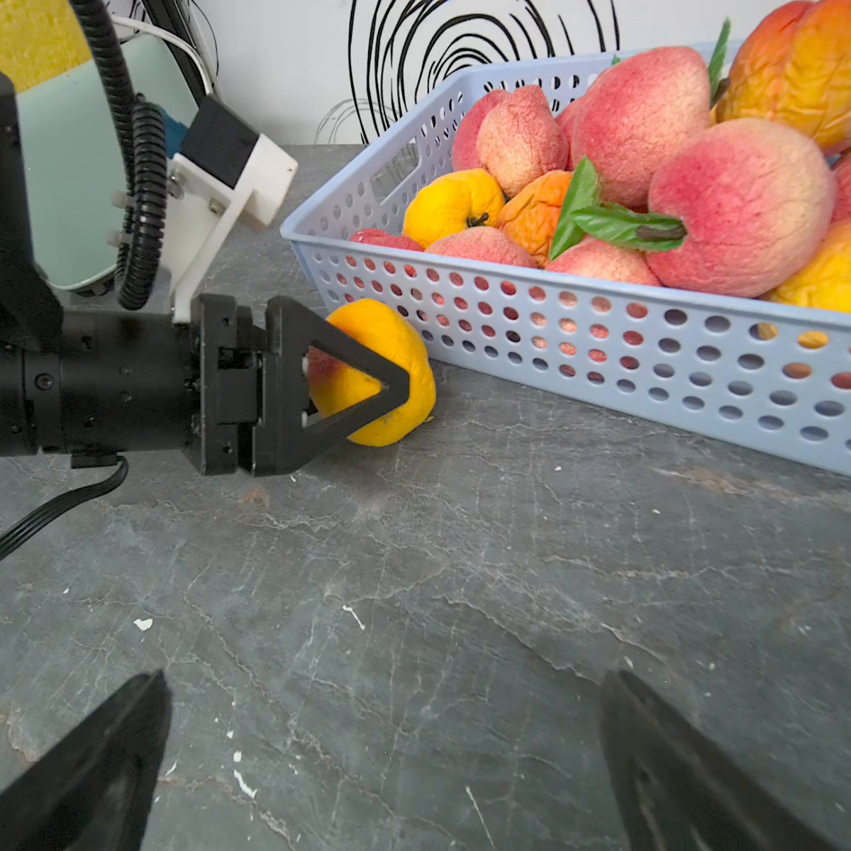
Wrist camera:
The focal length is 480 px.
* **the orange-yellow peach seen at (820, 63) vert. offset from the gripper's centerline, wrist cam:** 12.7 centimetres up
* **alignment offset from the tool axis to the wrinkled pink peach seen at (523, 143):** 8.9 centimetres right, 10.2 centimetres up
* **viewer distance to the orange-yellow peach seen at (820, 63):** 21.2 centimetres
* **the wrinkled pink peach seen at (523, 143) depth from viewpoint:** 31.3 centimetres
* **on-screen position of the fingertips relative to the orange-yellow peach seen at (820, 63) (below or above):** below
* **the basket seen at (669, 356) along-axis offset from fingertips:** 13.9 centimetres
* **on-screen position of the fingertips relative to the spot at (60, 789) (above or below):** above
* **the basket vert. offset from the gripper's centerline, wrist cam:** 1.9 centimetres up
